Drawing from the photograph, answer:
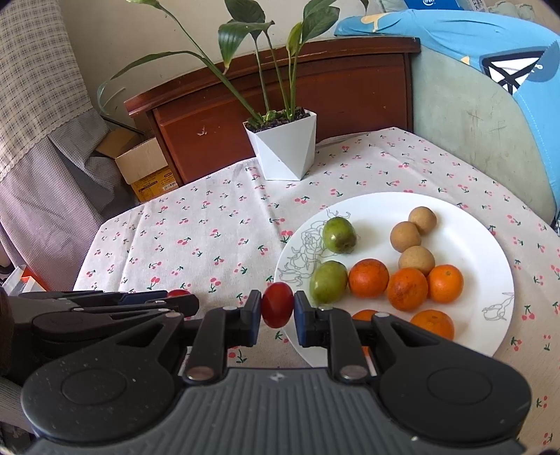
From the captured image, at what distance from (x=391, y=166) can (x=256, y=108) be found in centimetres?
21.7

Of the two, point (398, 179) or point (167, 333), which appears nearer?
point (167, 333)

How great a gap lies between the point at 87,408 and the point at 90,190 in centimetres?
56.2

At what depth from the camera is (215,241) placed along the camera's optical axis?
0.292m

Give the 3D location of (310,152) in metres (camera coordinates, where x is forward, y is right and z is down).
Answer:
(0.347, 0.047, -0.115)

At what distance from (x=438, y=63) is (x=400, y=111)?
12.9 cm

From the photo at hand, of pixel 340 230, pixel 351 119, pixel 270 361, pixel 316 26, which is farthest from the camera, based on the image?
pixel 351 119

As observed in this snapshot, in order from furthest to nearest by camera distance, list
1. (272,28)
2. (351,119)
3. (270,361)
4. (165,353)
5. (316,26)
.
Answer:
(272,28)
(351,119)
(316,26)
(270,361)
(165,353)

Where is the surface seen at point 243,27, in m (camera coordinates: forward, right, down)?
(0.142, -0.024, -0.150)

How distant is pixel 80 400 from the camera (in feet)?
0.119

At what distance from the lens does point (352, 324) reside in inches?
3.27

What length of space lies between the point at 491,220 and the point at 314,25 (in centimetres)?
33.1

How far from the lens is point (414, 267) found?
17.5cm

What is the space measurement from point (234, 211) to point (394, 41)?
38.3 centimetres

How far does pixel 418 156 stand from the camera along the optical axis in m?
0.332

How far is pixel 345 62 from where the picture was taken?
337mm

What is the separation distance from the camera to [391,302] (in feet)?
0.546

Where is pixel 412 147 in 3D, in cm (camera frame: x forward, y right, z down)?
(35.6, 21.5, -13.9)

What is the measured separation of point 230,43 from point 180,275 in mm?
224

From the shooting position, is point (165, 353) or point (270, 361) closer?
point (165, 353)

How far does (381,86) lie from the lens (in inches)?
14.74

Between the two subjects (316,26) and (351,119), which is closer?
(316,26)

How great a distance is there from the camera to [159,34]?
0.526 meters
